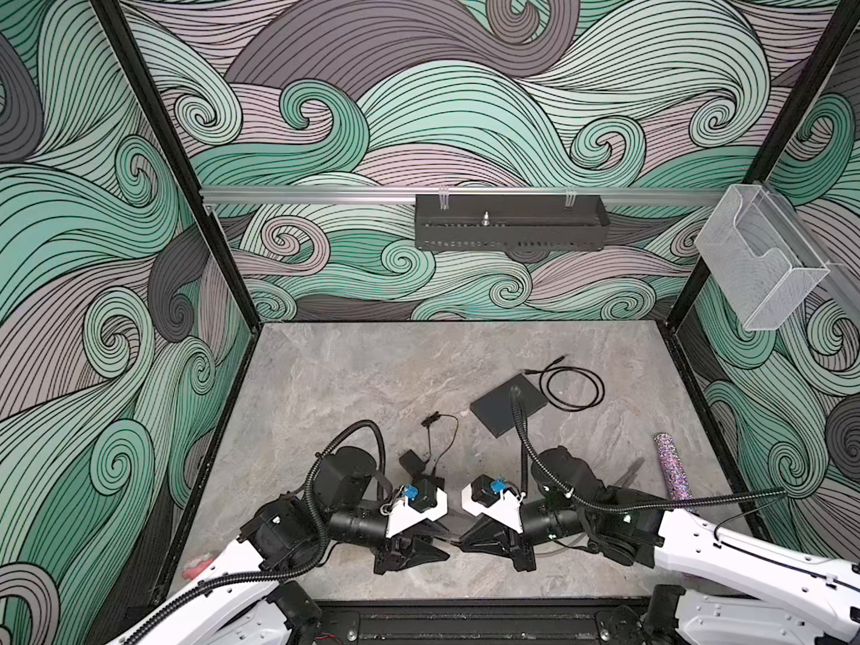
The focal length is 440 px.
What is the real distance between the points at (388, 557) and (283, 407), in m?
0.595
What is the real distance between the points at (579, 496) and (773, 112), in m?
0.875
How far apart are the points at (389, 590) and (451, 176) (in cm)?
85.1
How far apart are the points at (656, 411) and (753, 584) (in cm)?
63.2
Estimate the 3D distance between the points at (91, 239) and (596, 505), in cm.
85.6
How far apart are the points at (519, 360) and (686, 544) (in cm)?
70.3
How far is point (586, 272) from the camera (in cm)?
117.0
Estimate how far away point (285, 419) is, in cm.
103.9
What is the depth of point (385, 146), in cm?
92.0
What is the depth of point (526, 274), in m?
1.189
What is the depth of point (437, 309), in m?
1.256
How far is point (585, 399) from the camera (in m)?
1.083
